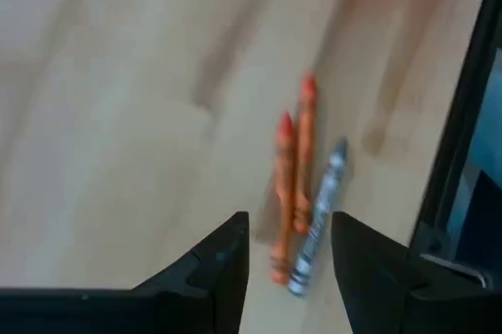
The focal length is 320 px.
In the gripper's forward direction, the gap from the tips to the black frame rail at [459, 121] measures four inches.
Measured at the fingertips, my distance to the grey crayon at [320, 214] is three inches.
To point right at the black frame rail at [459, 121], I need to shift five inches right and one inch up.
